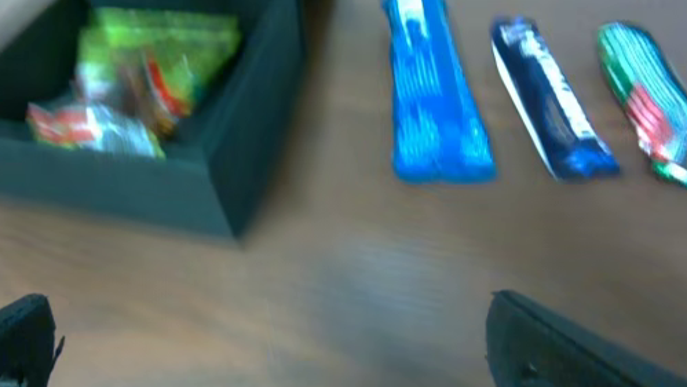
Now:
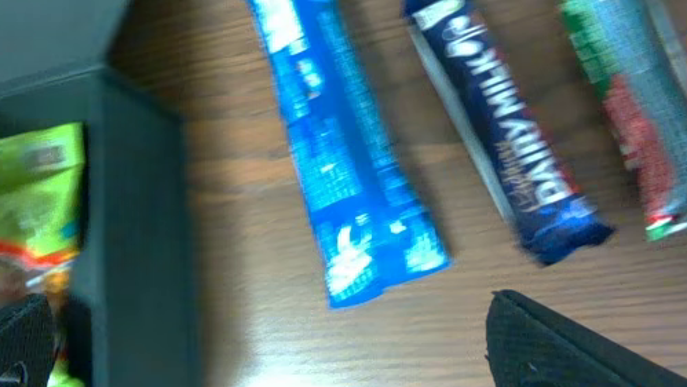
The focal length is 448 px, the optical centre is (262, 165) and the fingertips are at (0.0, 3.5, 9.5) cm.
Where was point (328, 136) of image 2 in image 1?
[427, 63]
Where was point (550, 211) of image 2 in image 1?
[583, 144]
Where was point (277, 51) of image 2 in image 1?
[403, 15]
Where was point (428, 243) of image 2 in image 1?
[482, 146]
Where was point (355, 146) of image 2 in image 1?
[445, 73]
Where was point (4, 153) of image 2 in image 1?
[172, 23]
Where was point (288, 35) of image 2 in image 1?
[414, 7]
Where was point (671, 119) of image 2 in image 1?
[676, 100]
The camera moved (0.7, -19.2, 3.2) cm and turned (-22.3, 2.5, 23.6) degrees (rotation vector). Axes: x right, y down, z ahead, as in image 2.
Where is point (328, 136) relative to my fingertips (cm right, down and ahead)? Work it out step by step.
In image 1: (427, 63)
Lens distortion: small
With the camera's turn undone = (427, 63) rotated by (22.3, -2.5, -23.6) degrees = (333, -214)
Disparity in y = -214 - 136 = -350 px
Pixels from centre = -214 - 165 = -379 px
Depth = (focal length · move down - pixels from centre · move ahead) / disparity = (448 · (-19.2) - (-379) · 3.2) / (-350) = (-8601.6 - (-1212.8)) / (-350) = -7388.8 / (-350) = 21.1 cm
Right of the camera = (x - centre x) · depth / focal length = (328 - 262) · 21.1 / 448 = 3.1 cm
Down from the camera = (y - centre y) · depth / focal length = (136 - 165) · 21.1 / 448 = -1.4 cm
From the fingertips = (right, down, depth) - fingertips = (3.1, -1.4, 21.1) - (0.0, 3.5, 9.5) = (3.1, -4.9, 11.6) cm
If I closed now, would that point be between the fingertips? no
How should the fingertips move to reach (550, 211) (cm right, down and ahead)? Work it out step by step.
In image 1: (583, 144)
Lens distortion: small
With the camera's turn undone = (583, 144) rotated by (22.3, -2.5, -23.6) degrees = (526, -183)
Disparity in y = -183 - 211 = -394 px
Pixels from centre = -183 - 165 = -348 px
Depth = (focal length · move down - pixels from centre · move ahead) / disparity = (448 · (-19.2) - (-348) · 3.2) / (-394) = (-8601.6 - (-1113.6)) / (-394) = -7488 / (-394) = 19.0 cm
Right of the camera = (x - centre x) · depth / focal length = (550 - 262) · 19.0 / 448 = 12.2 cm
Down from the camera = (y - centre y) · depth / focal length = (211 - 165) · 19.0 / 448 = 2.0 cm
From the fingertips = (right, down, depth) - fingertips = (12.2, 2.0, 19.0) - (0.0, 3.5, 9.5) = (12.2, -1.5, 9.5) cm
If I closed now, would that point be between the fingertips? no
